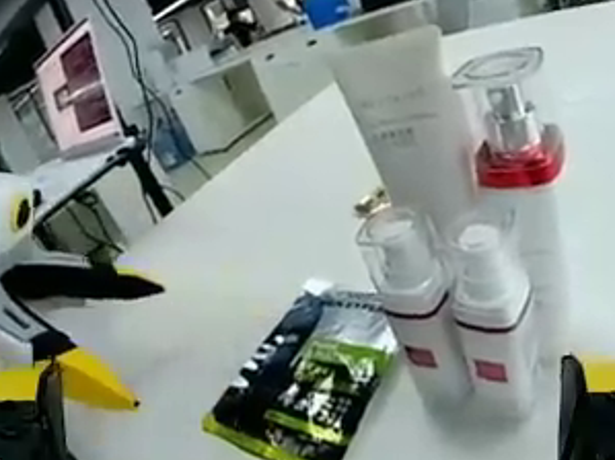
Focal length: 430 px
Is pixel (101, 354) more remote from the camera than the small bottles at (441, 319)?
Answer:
Yep.
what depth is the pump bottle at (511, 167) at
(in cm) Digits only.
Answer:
16.3
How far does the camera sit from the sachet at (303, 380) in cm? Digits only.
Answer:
28.4
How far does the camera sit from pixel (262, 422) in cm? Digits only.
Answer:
26.8
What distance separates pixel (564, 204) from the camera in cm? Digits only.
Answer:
31.5
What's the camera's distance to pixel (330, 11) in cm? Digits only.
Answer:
268.3
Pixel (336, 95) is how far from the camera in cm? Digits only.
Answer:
93.7
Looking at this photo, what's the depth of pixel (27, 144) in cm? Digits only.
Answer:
390.2
